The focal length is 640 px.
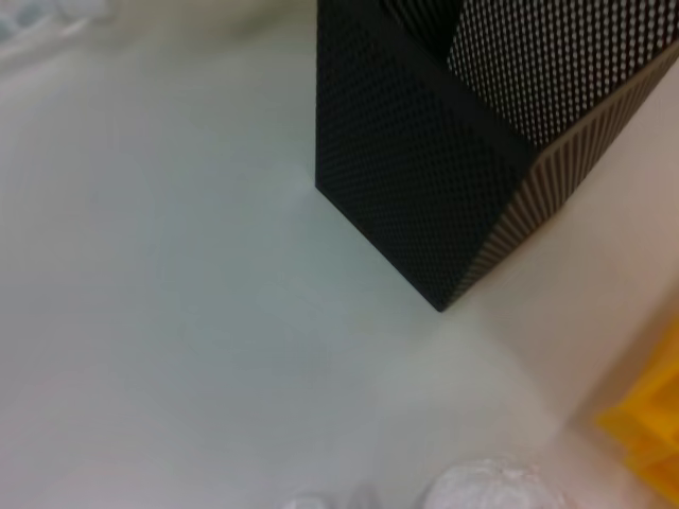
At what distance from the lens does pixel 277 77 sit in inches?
10.83

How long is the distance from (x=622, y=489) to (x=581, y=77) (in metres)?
0.137

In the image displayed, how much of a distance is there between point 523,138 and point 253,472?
140mm

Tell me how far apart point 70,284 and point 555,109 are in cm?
18.3

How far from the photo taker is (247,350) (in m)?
0.230

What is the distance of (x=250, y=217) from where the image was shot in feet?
0.818

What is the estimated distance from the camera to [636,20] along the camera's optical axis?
0.185 m

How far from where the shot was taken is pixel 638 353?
0.236 m

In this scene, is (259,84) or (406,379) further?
(259,84)

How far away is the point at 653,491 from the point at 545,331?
0.205 ft

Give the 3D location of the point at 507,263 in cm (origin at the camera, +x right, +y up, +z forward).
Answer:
(6.2, -0.3, 24.7)

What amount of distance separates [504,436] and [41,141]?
20.9 cm

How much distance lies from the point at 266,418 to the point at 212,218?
0.260 ft

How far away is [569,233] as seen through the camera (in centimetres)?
25.4

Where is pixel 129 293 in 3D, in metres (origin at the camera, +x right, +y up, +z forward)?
(-0.079, -0.014, 0.235)

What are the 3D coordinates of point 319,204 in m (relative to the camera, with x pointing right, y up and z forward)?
(-0.011, 0.021, 0.253)

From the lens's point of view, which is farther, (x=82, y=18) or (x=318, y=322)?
(x=82, y=18)

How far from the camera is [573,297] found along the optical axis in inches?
9.59

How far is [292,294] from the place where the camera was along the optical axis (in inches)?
9.38

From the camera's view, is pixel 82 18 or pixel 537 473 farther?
pixel 82 18

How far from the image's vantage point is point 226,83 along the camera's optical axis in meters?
0.273
